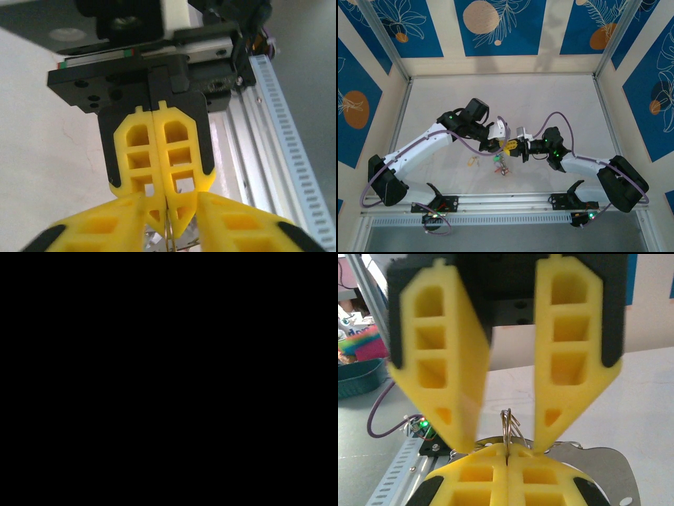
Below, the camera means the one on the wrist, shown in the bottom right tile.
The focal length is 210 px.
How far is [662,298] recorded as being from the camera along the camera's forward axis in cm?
61.8

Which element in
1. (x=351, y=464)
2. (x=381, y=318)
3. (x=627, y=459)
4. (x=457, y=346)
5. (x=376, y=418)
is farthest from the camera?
(x=381, y=318)

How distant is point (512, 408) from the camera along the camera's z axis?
467 mm

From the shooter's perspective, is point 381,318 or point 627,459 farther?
point 381,318

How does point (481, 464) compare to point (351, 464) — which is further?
point (351, 464)

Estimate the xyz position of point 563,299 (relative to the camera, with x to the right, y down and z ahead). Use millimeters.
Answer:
(20, -27, 69)

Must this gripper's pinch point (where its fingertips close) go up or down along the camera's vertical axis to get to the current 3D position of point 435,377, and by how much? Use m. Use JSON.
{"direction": "up", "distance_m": 0.035}

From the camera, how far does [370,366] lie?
2.420 feet

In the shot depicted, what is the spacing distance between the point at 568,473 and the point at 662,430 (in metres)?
0.376

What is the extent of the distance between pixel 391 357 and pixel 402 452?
0.399m

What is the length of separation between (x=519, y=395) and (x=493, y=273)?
43.4cm

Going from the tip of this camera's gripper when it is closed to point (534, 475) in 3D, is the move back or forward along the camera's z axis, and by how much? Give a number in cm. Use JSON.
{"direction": "back", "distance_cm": 2.2}

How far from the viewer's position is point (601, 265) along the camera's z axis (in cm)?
6.0

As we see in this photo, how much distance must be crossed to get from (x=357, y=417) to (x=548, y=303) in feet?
2.120

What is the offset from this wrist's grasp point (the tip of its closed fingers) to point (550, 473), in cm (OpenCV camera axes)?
(1.4, -0.2, -2.5)

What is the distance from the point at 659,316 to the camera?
64.1 centimetres

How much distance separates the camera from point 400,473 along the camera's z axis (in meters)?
0.353

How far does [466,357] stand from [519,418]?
37.3 cm

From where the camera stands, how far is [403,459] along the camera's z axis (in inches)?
15.06

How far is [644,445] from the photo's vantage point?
1.066 feet

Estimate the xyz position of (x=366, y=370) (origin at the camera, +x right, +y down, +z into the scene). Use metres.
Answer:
(-0.505, -0.035, 0.743)

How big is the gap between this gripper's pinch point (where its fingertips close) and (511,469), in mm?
26

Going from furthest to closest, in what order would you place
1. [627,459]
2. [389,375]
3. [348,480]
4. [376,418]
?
1. [389,375]
2. [376,418]
3. [348,480]
4. [627,459]

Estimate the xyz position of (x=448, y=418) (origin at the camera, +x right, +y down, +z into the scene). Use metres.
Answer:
(-0.019, 0.013, 0.070)

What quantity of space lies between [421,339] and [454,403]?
0.025 m

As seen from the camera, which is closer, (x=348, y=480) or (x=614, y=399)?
(x=348, y=480)

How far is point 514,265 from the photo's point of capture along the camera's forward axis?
0.088 meters
